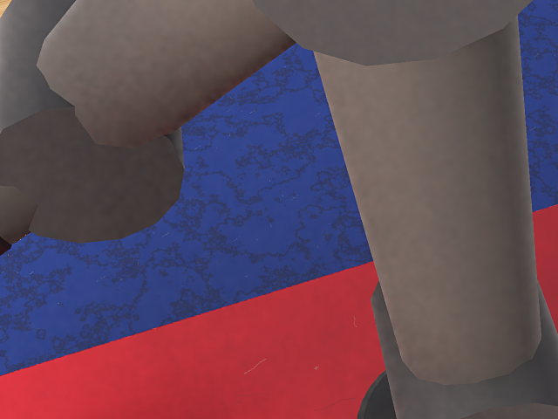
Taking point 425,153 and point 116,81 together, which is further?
point 116,81

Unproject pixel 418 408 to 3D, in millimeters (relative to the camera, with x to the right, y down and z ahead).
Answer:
(69, 98, 482)

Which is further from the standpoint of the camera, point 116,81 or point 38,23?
point 38,23

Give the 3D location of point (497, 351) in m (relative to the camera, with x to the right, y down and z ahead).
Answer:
(0.101, 0.066, 0.451)

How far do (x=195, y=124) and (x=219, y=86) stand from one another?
1691 millimetres

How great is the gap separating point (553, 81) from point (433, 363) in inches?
69.45

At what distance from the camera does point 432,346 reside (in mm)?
450

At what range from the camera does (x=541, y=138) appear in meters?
2.00

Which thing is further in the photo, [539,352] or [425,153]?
[539,352]

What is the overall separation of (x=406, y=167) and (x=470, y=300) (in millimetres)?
90

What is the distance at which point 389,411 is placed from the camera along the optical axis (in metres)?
0.59

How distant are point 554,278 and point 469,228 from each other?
34.2 centimetres

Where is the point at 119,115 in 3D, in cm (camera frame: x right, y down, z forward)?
(-6.8, -4.0, 41.6)

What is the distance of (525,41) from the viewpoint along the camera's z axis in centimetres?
220.3

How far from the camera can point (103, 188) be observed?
1.536ft

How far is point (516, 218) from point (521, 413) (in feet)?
0.39

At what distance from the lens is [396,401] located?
1.666ft

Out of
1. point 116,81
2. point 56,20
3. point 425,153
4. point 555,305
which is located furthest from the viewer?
point 555,305

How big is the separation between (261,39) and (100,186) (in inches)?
6.11

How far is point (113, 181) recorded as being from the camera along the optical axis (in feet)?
1.53

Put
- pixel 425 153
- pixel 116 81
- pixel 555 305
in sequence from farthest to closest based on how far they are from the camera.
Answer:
pixel 555 305 → pixel 116 81 → pixel 425 153

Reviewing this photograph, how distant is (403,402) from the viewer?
49.8cm

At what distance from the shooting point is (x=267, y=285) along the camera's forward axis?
1780 millimetres
